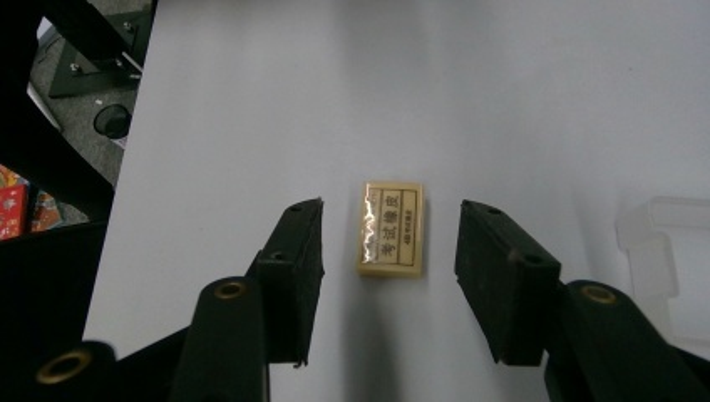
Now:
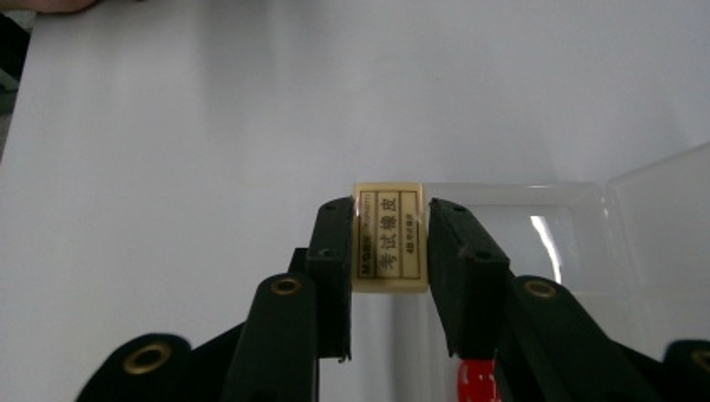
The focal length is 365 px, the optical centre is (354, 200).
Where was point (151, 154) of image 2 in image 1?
[286, 140]
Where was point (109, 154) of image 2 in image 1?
[239, 137]
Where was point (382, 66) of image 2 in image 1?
[555, 52]
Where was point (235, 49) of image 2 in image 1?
[376, 27]
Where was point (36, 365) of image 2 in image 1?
hidden
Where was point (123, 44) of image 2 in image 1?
[250, 18]
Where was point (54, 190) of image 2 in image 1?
[181, 173]
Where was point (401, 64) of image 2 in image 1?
[578, 51]
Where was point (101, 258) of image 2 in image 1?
[234, 254]
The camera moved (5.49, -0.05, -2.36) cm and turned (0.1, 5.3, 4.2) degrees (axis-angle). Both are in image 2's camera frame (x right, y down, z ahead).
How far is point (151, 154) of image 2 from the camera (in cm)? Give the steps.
Match in image 1: (286, 140)
Lens distortion: small
Corrected for the turn = (286, 140) rotated by (-0.1, -5.3, -4.2) degrees = (246, 146)
Shift in x = 246 − 151 = 95 px
Pixels from centre = 246 − 354 = -108 px
Depth = (focal length × move right − pixels from centre × move ahead) / shift = (365 × 5.49 − (-108) × (-2.36)) / 95 = (2003.85 − 254.88) / 95 = 1748.97 / 95 = 18.4 cm
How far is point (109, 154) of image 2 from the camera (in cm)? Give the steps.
Match in image 1: (239, 137)
Lens distortion: small
Corrected for the turn = (239, 137) rotated by (-0.1, -5.3, -4.2) degrees = (196, 146)
Shift in x = 196 − 109 = 87 px
Pixels from centre = 196 − 354 = -158 px
Depth = (focal length × move right − pixels from centre × move ahead) / shift = (365 × 5.49 − (-158) × (-2.36)) / 87 = (2003.85 − 372.88) / 87 = 1630.97 / 87 = 18.7 cm
